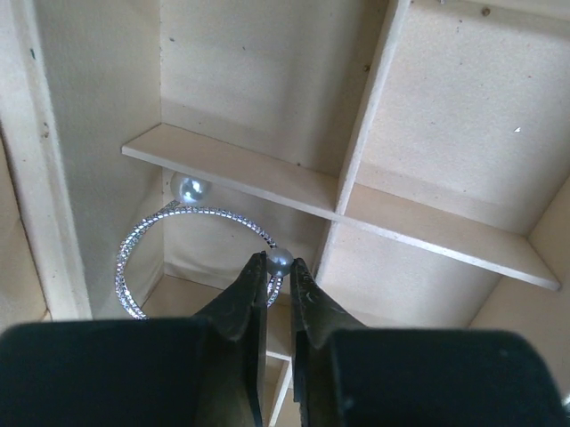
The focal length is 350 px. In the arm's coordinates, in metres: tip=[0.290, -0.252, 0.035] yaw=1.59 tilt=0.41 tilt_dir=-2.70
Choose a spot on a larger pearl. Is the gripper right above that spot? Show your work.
Larger pearl: pixel (189, 190)
Going straight down, the gripper lands at: (281, 261)
Offset right in the picture ≈ -0.041 m
Offset up in the picture ≈ 0.027 m
Picture right, in the arm's axes = (cos(yaw), sin(yaw)) = (cos(1.59), sin(1.59)) = (-0.019, 1.000)
Picture up, in the arm's axes = (-sin(yaw), cos(yaw)) = (-1.000, -0.019)
Move = offset right × picture right + offset up × picture up = -0.041 × (-0.019, 1.000) + 0.027 × (-1.000, -0.019) = (-0.026, -0.042) m
Goal = tip + move = (0.290, -0.252) + (-0.026, -0.042) = (0.264, -0.294) m
Distance to move = √((-0.026)² + (-0.042)²) = 0.049 m
Lined up (within 0.02 m)? 0.049 ≥ 0.02, so no
